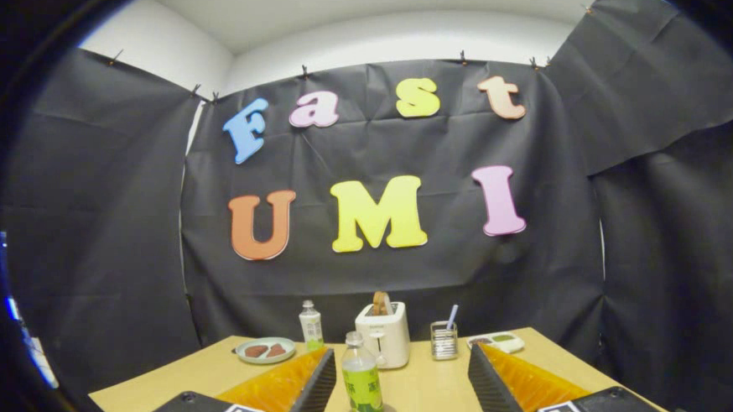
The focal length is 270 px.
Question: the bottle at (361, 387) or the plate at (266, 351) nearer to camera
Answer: That's the bottle.

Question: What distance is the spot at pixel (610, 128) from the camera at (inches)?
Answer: It's about 25.6 inches away.

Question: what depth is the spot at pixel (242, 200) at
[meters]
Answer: About 1.091 meters.

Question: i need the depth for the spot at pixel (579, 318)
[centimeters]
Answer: It's about 70.1 centimeters away.

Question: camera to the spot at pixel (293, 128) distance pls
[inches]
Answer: It's about 45.8 inches away.

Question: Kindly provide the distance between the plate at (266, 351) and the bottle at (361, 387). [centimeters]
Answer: About 50.5 centimeters, straight-line.

